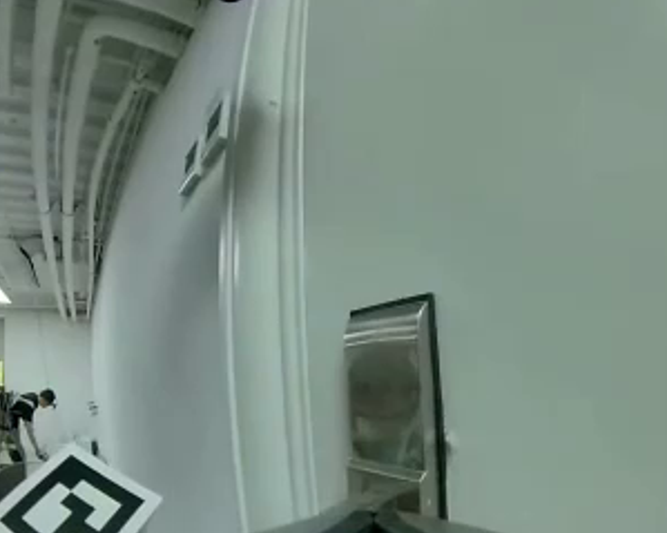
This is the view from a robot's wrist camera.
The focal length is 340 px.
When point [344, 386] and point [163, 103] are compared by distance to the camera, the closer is point [344, 386].
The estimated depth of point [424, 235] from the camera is 7.8 inches.
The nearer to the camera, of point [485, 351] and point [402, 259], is point [485, 351].
